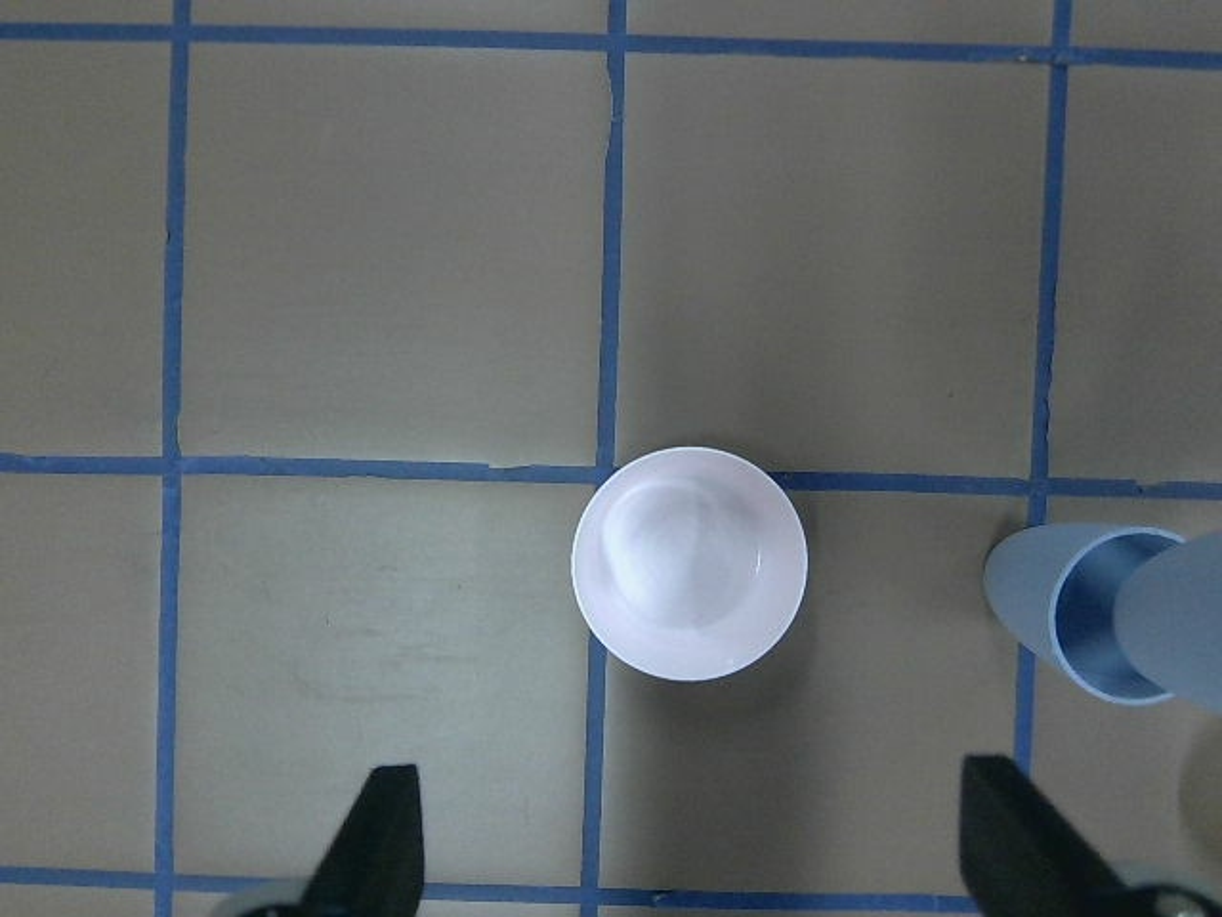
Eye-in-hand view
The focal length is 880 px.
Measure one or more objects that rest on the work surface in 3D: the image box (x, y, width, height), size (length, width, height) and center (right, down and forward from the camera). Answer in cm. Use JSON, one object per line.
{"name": "white plate", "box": [571, 447, 237, 233], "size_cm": [12.1, 11.9, 2.9], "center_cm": [4.1, 5.5, 48.0]}

